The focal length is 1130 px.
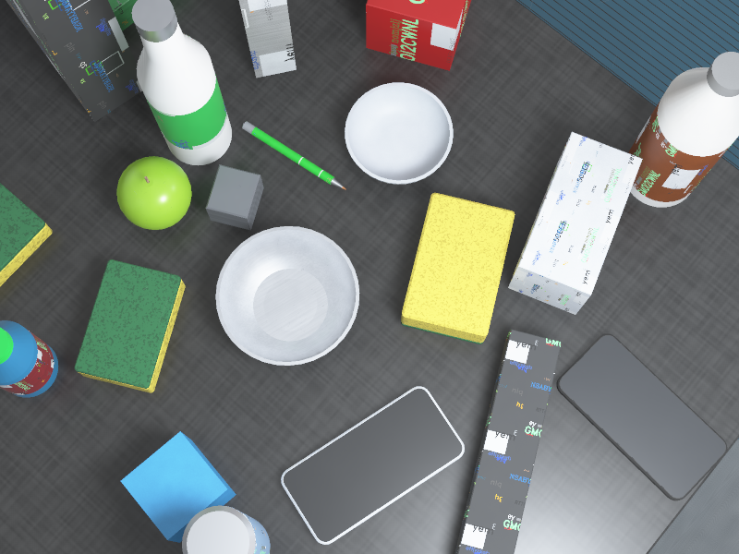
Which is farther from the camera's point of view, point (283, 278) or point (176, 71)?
point (283, 278)

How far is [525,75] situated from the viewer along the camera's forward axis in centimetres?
105.1

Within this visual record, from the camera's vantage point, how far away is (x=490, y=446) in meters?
0.927

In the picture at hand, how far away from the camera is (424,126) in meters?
1.032

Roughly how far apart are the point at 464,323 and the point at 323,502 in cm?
19.0

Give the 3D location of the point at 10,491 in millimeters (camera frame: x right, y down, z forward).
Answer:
(-301, 180, 952)

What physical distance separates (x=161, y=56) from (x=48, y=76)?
0.249m

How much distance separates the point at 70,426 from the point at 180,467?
0.128 metres

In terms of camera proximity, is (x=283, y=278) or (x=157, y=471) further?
(x=283, y=278)

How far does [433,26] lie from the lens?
97.8cm

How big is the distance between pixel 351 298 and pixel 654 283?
0.882 ft

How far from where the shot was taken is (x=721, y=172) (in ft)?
3.368

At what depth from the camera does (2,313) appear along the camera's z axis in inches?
39.04

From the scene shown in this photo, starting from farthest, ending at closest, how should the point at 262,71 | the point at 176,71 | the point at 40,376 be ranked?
the point at 262,71
the point at 40,376
the point at 176,71

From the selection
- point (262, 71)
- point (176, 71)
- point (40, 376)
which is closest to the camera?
point (176, 71)

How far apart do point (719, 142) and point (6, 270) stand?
60.3 cm

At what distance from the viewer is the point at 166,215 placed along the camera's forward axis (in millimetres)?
969

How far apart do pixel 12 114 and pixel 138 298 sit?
0.740ft

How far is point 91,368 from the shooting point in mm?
950

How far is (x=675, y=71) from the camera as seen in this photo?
1988mm

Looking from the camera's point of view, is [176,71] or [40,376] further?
[40,376]

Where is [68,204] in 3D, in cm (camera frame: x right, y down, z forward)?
(-27.0, -6.5, 101.8)

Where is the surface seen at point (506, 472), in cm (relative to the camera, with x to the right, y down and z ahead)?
(11.2, 15.9, 92.2)
